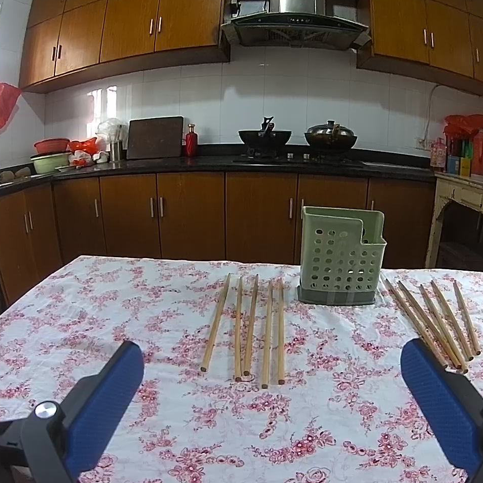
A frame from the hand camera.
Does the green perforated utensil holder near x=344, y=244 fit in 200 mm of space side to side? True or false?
True
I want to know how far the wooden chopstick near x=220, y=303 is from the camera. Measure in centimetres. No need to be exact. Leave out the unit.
47
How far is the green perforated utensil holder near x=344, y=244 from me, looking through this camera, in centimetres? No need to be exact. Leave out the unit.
45
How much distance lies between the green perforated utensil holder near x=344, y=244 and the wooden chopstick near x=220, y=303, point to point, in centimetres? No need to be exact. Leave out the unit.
21
